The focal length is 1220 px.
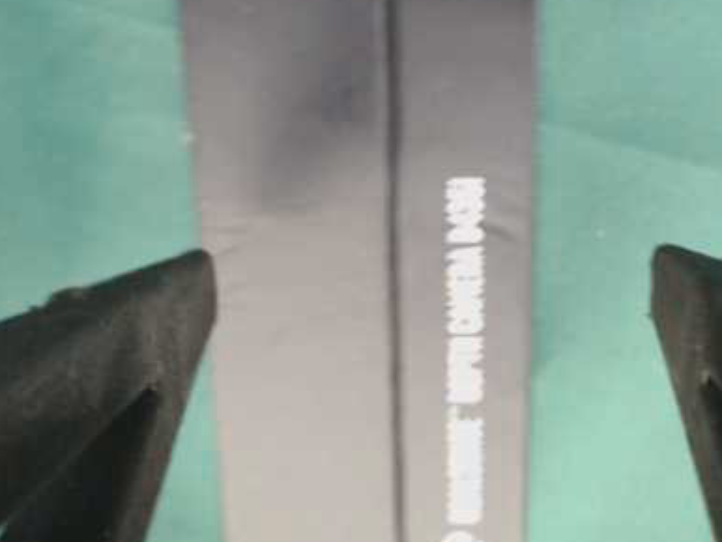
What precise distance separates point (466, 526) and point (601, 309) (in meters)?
0.094

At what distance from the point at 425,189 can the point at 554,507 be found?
0.149 m

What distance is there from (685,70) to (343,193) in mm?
109

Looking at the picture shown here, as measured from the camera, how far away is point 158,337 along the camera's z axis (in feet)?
0.449

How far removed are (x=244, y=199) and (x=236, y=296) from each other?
0.017 m

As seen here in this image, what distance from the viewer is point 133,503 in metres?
0.131

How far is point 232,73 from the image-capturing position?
0.180 m

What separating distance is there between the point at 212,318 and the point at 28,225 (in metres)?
0.151

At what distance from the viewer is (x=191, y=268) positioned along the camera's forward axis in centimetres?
14.8

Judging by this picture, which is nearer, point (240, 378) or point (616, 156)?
point (240, 378)

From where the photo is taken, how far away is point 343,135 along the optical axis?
180mm

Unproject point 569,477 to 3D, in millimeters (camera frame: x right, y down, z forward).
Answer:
(52, 52, 302)

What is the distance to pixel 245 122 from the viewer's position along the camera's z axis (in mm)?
183

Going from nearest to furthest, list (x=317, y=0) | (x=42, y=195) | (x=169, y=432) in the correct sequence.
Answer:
(x=169, y=432)
(x=317, y=0)
(x=42, y=195)

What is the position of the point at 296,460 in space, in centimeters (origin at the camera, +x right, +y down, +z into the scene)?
(-1.1, 3.2, 20.4)

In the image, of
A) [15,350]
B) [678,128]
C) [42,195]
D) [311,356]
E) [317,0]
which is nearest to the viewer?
[15,350]

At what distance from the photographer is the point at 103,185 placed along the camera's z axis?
28.8 cm

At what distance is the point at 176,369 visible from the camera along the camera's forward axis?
14.4 centimetres

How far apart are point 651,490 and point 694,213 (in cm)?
7.4

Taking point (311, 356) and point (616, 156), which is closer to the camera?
point (311, 356)

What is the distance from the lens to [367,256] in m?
0.188

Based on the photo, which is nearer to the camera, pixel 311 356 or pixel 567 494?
pixel 311 356

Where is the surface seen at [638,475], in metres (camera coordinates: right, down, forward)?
(0.069, 0.051, 0.299)
